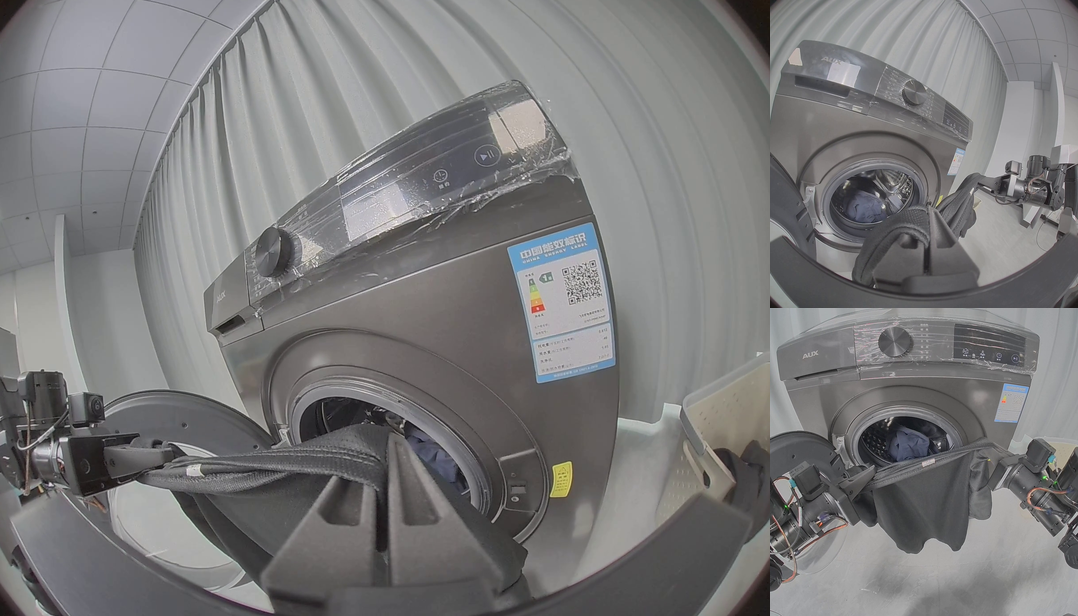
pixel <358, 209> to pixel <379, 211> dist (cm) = 2.1
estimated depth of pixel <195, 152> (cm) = 119.5
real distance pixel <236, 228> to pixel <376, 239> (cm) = 123.4
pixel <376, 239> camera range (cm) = 18.7
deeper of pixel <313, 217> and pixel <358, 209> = pixel <313, 217>
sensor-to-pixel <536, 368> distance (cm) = 16.0
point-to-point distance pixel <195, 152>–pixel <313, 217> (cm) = 196.8
